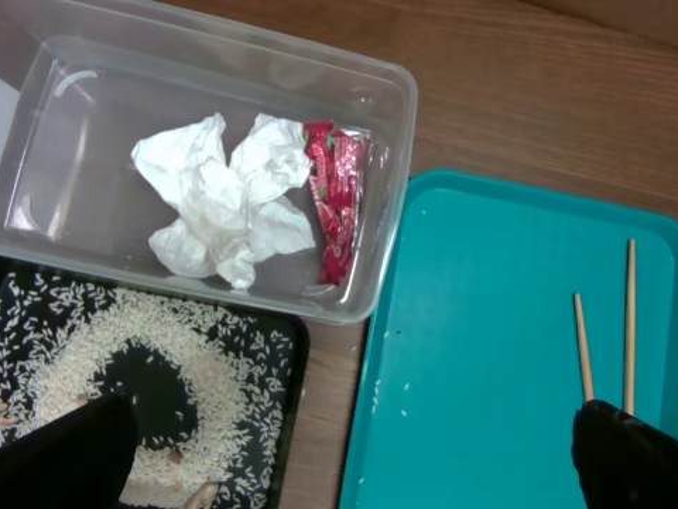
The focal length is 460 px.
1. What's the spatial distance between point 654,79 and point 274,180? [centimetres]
40.3
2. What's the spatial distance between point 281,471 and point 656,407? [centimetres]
34.9
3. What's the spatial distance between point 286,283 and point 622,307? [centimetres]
31.7
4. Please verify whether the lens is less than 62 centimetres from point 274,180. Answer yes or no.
Yes
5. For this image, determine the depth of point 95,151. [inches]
15.7
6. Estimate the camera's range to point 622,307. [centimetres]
42.3
